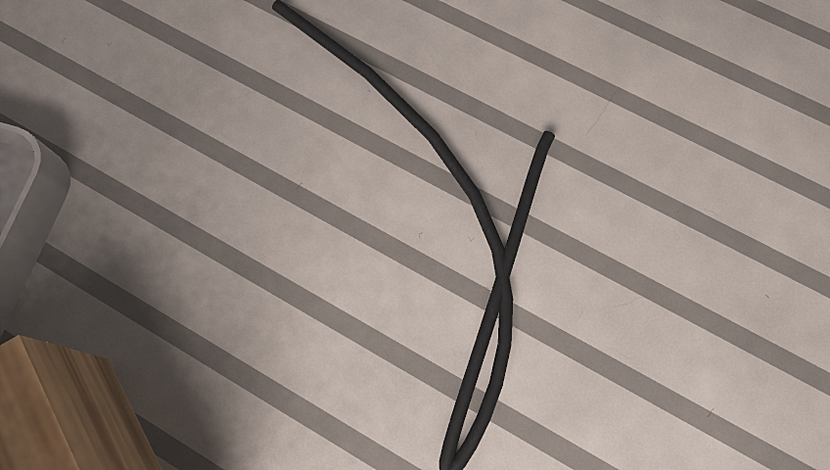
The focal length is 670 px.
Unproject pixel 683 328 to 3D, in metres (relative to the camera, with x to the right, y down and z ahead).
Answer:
(0.106, 0.037, 0.263)

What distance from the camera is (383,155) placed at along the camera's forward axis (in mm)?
285

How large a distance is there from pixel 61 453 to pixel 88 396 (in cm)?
3.4

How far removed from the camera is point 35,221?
0.265 metres

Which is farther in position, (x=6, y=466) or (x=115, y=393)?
(x=115, y=393)

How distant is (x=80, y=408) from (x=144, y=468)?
3.5 centimetres

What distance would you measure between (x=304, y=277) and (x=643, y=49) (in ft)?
0.595

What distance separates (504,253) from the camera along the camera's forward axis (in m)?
0.268

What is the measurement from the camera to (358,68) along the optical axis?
29.2 cm

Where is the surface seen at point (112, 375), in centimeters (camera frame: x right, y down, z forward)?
(-11.5, 5.3, 25.4)

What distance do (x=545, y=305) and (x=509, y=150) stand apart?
0.068m

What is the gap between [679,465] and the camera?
0.814 ft

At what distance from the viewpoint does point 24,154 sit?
0.282 meters

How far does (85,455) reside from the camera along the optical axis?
0.198 meters

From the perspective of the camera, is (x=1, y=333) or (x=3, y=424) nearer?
(x=3, y=424)

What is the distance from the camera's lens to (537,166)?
278 millimetres

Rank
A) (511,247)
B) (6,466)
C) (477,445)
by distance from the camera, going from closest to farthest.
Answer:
1. (6,466)
2. (477,445)
3. (511,247)

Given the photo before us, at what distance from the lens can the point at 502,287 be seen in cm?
26.3

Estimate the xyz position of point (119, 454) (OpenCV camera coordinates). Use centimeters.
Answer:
(-9.8, 7.3, 22.1)

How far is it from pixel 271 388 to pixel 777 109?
0.245m

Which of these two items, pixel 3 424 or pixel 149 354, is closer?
pixel 3 424

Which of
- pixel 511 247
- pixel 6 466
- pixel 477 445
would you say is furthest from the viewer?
pixel 511 247
